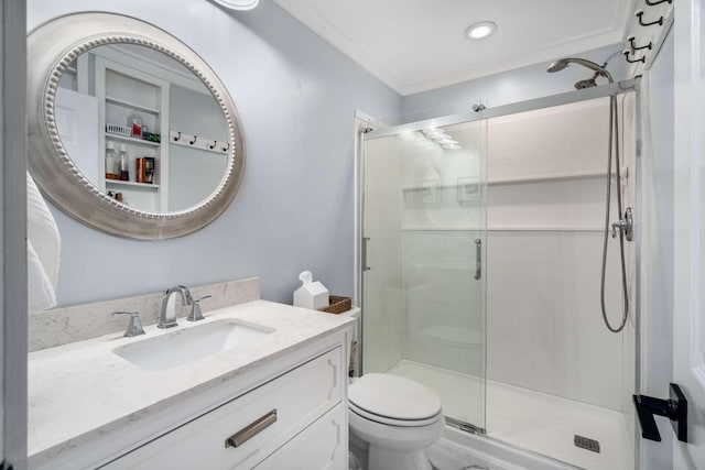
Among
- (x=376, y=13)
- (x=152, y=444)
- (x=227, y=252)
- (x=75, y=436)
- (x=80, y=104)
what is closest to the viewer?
(x=75, y=436)

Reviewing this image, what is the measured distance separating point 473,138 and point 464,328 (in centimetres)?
123

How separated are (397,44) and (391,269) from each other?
1558mm

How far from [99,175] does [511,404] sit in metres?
2.56

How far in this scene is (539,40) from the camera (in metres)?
2.03

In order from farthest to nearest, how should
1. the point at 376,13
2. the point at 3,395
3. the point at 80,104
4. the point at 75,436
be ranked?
the point at 376,13 > the point at 80,104 > the point at 75,436 > the point at 3,395

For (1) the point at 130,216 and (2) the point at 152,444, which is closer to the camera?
(2) the point at 152,444

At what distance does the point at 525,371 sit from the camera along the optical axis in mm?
2275

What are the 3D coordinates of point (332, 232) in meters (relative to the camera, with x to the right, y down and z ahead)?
(-0.13, -0.01, 2.00)

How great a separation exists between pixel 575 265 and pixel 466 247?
785 millimetres

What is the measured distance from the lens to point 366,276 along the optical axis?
2270 millimetres

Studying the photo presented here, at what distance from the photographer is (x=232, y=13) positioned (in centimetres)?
139

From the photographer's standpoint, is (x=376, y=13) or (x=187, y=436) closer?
(x=187, y=436)

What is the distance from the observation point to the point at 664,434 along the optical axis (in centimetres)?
100

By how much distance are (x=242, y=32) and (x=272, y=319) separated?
4.19 feet

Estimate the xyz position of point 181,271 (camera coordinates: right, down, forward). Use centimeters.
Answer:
(-66, 14, 121)

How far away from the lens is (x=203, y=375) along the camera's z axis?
706 millimetres

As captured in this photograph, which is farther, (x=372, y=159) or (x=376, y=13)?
(x=372, y=159)

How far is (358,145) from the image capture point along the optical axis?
7.23 ft

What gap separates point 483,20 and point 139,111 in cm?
186

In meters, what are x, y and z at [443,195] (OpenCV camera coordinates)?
(0.61, -0.27, 2.13)

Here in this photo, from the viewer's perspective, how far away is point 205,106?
4.21 ft

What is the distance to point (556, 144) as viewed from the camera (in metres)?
2.18
